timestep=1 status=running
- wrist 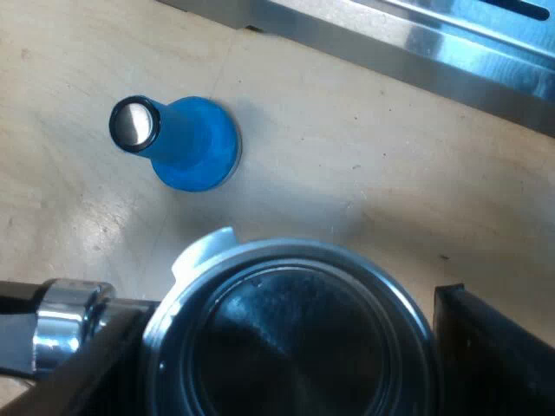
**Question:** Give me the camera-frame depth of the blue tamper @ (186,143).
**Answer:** 25.2cm

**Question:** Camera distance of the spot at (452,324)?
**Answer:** 10.8cm

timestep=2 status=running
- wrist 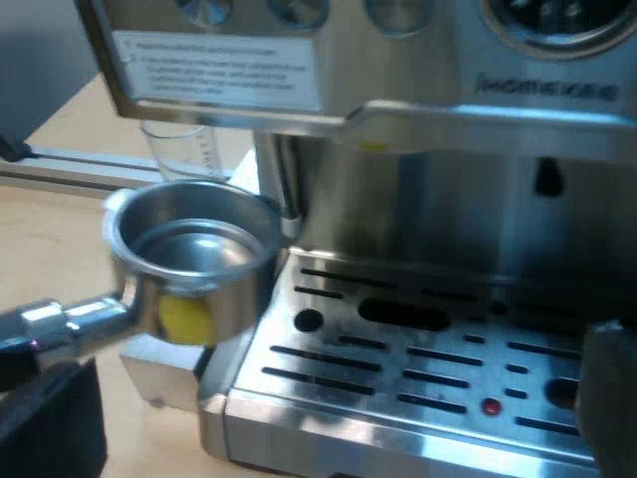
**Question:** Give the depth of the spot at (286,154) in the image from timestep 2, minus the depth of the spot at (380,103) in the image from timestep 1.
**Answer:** 8.7cm

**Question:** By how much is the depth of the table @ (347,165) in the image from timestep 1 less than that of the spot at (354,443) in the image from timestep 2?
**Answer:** 4.3cm

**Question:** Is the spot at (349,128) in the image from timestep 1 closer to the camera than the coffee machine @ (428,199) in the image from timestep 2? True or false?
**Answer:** true

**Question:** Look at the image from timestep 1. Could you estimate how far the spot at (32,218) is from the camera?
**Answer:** 31.9cm

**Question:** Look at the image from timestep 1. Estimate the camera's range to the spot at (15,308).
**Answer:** 13.4cm

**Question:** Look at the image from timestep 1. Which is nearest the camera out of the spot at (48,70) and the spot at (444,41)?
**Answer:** the spot at (444,41)

